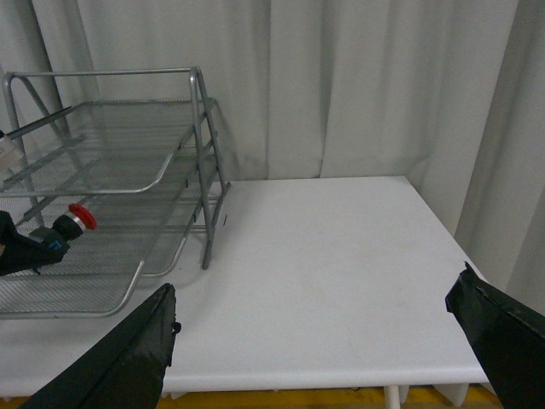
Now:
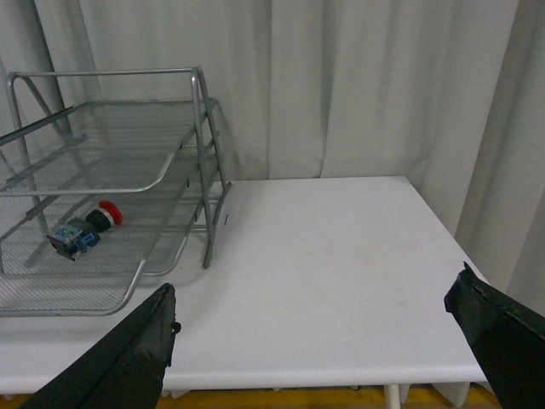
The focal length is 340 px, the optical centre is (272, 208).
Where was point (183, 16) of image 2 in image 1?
[181, 16]
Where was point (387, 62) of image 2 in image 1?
[387, 62]
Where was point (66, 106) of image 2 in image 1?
[64, 106]
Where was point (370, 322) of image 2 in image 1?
[369, 323]
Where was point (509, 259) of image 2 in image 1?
[508, 259]
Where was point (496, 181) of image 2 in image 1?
[496, 181]
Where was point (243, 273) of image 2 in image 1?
[243, 274]
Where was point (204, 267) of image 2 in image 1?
[203, 267]
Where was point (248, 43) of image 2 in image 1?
[247, 42]
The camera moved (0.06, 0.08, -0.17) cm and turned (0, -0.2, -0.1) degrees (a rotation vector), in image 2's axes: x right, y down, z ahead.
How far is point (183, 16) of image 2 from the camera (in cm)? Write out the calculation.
In image 1: (181, 16)
Lens distortion: small
With the camera's turn undone = (181, 16) rotated by (0, 0.2, 0.1) degrees = (183, 16)
Parallax in x = 183 - 183 = 0 px, too small to triangulate
Estimated depth ~ 56.3 cm
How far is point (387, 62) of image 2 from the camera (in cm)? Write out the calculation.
In image 1: (387, 62)
Lens distortion: small
With the camera's turn undone = (387, 62) rotated by (0, 0.2, 0.1) degrees = (389, 62)
Parallax in x = 389 - 387 = 2 px, too small to triangulate
Estimated depth ~ 60.8 cm
